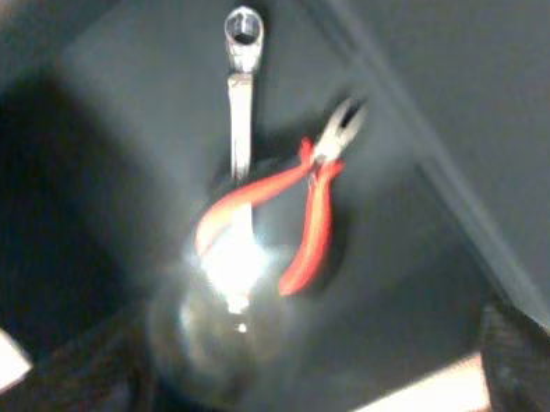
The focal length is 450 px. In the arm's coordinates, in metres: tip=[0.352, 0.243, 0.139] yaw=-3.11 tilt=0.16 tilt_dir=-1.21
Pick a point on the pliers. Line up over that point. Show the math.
Pliers: at (318, 165)
Going straight down, the gripper lands at: (335, 154)
Offset right in the image ≈ -0.007 m
Offset up in the image ≈ -0.006 m
Image right, in the arm's axes = (cos(yaw), sin(yaw)) = (cos(-3.11), sin(-3.11)) = (-1.000, -0.032)
Image up, in the arm's axes = (-sin(yaw), cos(yaw)) = (0.032, -1.000)
Move = offset right · image right + offset up · image up = -0.007 · (-1.000, -0.032) + (-0.006) · (0.032, -1.000) = (0.007, 0.006) m
New position = tip + move = (0.352, 0.243) + (0.007, 0.006) = (0.359, 0.249) m
Length of the move = √(0.007² + 0.006²) = 0.009 m
Lined up before moving (within 0.02 m)? 0.009 < 0.02, so yes
